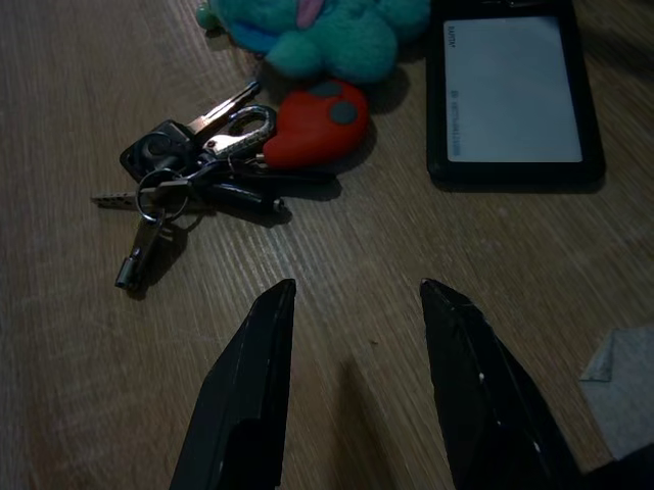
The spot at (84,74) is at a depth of 23.5 centimeters.
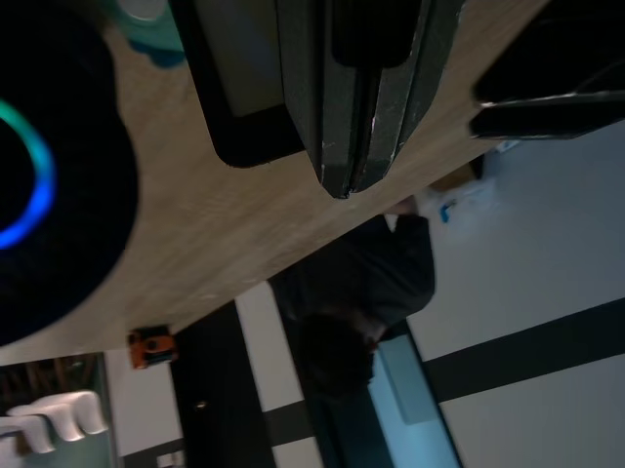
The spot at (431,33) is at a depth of 6.3 centimeters.
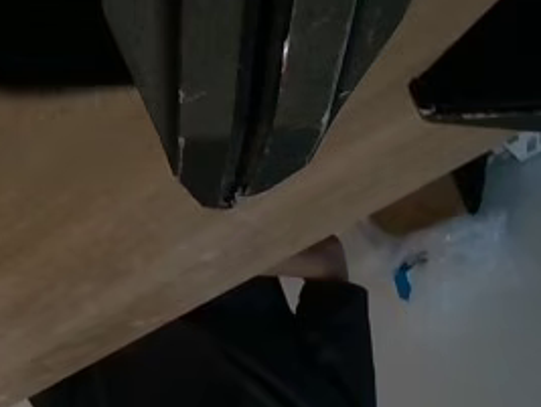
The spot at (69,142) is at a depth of 43.9 centimeters.
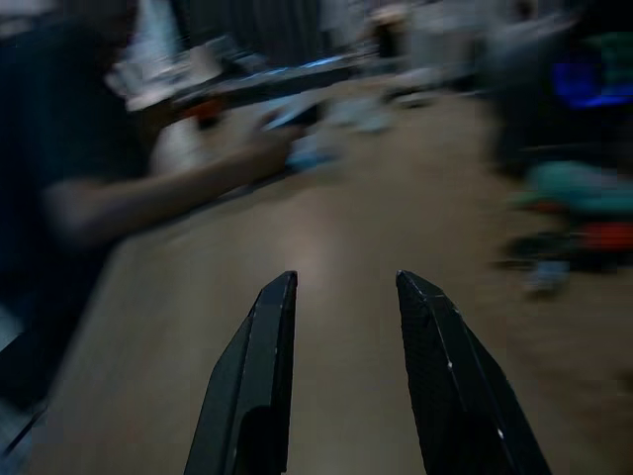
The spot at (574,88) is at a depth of 42.9 centimeters.
